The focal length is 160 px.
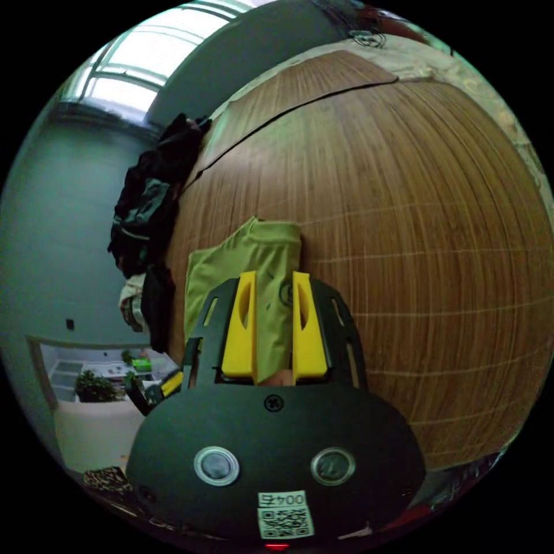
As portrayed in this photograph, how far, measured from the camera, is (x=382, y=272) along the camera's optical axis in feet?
0.643

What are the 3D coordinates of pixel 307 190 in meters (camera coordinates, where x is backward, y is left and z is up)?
(-0.283, -0.054, 0.180)

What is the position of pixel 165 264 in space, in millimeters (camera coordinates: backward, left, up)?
(-724, 601, 98)

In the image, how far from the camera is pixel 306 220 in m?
0.275

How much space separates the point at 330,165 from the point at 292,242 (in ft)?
0.616

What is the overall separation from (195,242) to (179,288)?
20.5cm

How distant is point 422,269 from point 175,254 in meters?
0.841

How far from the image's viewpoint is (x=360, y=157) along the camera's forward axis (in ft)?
0.739

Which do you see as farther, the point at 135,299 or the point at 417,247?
the point at 135,299

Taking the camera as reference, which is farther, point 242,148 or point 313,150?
point 242,148

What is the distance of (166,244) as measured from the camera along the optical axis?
0.771 metres

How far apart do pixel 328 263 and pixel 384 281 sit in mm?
88

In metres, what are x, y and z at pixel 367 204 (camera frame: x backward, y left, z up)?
(-0.214, -0.138, 0.123)

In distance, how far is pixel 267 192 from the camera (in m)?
0.347

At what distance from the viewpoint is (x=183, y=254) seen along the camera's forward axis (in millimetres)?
591

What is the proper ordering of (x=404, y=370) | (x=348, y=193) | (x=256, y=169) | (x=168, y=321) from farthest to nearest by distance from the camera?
(x=168, y=321) > (x=256, y=169) > (x=348, y=193) > (x=404, y=370)

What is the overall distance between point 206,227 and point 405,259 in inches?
21.47

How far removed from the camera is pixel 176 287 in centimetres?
60.4

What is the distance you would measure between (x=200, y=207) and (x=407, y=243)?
0.663 m

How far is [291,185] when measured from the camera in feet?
1.012

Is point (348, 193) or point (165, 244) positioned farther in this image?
point (165, 244)

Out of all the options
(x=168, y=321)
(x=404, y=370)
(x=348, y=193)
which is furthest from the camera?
(x=168, y=321)

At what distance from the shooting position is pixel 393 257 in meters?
0.188
